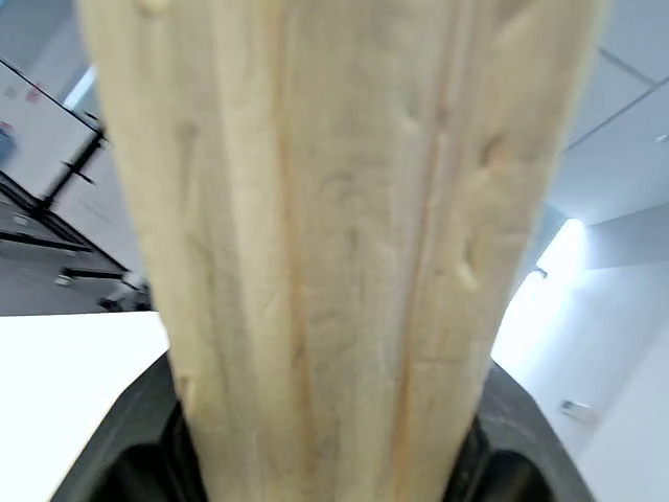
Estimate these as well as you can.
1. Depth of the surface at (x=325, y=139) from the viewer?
4 cm
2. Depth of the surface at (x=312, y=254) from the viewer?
5 cm
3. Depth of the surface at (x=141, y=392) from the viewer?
6 cm
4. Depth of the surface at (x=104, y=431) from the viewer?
6 cm
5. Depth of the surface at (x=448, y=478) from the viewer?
6 cm
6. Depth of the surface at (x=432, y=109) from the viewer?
4 cm
